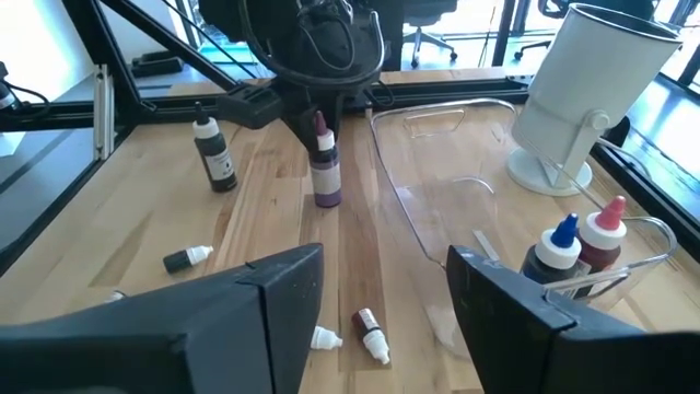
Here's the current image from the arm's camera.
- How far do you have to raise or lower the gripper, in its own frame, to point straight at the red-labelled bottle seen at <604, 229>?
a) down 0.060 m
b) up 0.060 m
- a) down 0.060 m
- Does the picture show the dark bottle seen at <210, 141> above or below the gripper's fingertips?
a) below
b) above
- b) above
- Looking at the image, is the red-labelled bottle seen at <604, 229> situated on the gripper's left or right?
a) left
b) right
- b) right
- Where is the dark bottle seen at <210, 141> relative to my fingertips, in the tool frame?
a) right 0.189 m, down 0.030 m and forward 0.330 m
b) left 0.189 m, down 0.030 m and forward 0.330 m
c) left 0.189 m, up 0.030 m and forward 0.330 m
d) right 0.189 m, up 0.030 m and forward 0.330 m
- b) left 0.189 m, down 0.030 m and forward 0.330 m
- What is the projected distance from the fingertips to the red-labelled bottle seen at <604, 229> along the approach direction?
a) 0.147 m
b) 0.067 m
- a) 0.147 m
